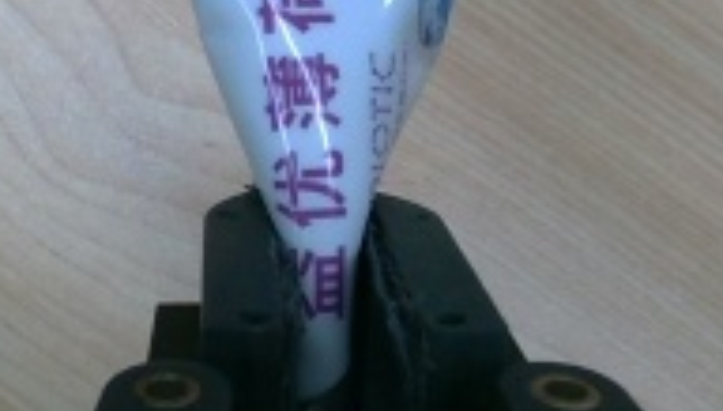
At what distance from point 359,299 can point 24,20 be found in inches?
5.11

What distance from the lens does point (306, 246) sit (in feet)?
0.29

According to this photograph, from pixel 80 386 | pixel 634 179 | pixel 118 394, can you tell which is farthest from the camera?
pixel 634 179

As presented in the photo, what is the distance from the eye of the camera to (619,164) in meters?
0.20

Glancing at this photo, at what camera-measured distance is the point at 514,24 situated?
0.20 meters

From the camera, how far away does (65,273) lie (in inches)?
6.75

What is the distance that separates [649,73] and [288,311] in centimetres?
14.7

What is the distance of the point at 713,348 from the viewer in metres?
0.19

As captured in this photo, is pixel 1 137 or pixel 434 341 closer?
pixel 434 341

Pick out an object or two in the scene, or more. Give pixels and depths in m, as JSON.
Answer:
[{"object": "white toothpaste tube", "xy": [333, 1], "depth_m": 0.079}]

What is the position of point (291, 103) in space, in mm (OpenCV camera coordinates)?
(-7, -10, 82)

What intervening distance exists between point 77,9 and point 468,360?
14.4cm

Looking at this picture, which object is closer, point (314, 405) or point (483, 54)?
point (314, 405)

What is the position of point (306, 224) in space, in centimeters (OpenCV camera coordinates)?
(-0.6, 0.2, 8.8)

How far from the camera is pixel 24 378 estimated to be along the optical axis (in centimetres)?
16.6

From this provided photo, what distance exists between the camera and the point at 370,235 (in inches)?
3.72

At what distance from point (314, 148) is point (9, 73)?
12.3 centimetres

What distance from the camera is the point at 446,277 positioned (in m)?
0.09
